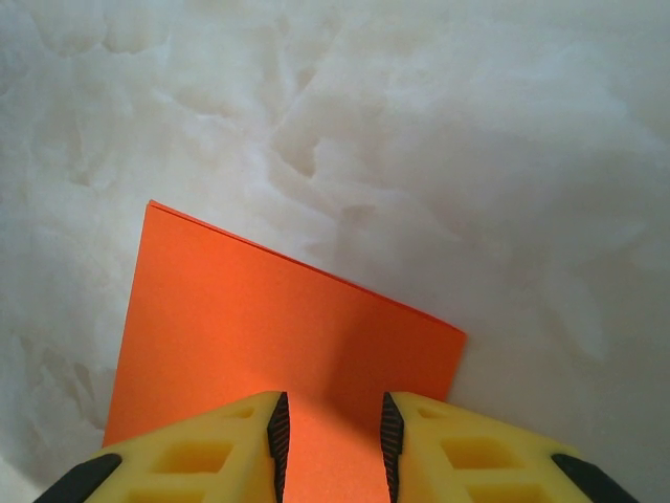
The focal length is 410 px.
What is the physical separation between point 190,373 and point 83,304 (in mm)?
54

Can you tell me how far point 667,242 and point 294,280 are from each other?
2.94 inches

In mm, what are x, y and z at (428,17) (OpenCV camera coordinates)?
(19, -49, 83)

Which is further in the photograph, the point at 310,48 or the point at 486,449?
the point at 310,48

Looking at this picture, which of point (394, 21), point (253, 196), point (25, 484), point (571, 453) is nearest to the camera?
point (571, 453)

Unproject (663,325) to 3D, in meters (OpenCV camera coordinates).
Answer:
(0.056, 0.012, 0.070)

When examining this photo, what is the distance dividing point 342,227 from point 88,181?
0.096 meters

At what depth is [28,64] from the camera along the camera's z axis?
147 mm

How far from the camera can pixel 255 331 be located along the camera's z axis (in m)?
0.109

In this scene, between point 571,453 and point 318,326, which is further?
point 318,326

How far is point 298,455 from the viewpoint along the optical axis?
0.106 metres

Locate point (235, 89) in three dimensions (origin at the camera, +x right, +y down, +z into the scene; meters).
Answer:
(-0.026, -0.043, 0.107)

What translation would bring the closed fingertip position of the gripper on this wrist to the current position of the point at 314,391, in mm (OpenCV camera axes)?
(-6, -2, 9)

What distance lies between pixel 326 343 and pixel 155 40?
0.099 metres

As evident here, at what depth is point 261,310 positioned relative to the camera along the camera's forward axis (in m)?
0.108

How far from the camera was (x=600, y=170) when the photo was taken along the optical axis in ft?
0.237

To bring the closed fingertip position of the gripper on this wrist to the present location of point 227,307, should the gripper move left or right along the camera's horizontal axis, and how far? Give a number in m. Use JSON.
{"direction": "left", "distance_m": 0.030}

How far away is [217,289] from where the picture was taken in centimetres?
11.4

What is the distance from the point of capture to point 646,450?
0.072 meters

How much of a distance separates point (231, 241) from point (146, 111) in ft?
0.164

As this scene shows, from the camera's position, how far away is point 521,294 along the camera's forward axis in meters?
0.080

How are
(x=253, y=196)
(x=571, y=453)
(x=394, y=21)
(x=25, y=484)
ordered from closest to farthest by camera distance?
(x=571, y=453) < (x=394, y=21) < (x=253, y=196) < (x=25, y=484)

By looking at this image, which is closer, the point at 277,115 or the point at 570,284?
the point at 570,284

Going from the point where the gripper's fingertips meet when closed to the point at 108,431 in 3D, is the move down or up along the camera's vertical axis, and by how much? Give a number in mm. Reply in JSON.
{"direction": "down", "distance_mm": 26}

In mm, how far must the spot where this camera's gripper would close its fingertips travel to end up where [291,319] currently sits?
25

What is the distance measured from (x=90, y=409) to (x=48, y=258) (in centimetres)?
5.7

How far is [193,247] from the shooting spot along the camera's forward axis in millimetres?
117
